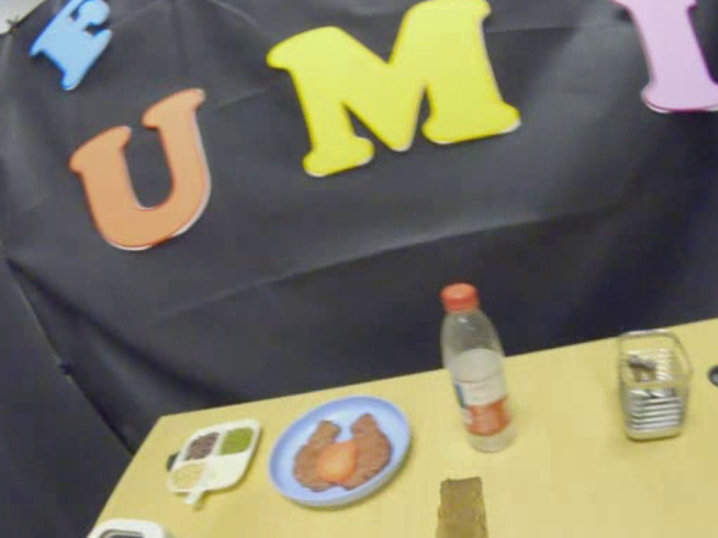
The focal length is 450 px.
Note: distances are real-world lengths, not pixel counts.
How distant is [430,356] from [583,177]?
1.494 feet

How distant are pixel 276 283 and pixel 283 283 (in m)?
0.014

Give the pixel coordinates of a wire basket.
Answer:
(654, 384)

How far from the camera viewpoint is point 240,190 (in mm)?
779

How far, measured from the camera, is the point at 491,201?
0.709 metres

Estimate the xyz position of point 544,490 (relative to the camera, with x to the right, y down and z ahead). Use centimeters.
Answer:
(18.5, 26.0, 38.3)

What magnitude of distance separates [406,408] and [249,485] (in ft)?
0.882

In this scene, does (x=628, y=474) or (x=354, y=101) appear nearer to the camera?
(x=628, y=474)

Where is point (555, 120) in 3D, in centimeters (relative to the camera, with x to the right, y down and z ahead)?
(28.7, -28.9, 64.0)

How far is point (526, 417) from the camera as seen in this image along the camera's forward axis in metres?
0.511

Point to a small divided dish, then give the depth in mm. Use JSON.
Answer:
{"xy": [215, 460], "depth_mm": 617}

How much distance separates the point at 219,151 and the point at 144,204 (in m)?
0.191

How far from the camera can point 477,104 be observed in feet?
2.180

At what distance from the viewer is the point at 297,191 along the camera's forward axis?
2.520ft

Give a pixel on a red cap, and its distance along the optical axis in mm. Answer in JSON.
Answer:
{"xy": [461, 299], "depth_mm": 421}

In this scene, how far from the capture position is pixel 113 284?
84.8 centimetres

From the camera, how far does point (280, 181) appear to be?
2.515ft

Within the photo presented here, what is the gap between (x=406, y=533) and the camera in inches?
15.54

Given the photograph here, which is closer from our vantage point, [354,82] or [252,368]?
[354,82]

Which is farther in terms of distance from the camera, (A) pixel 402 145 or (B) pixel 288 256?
(B) pixel 288 256
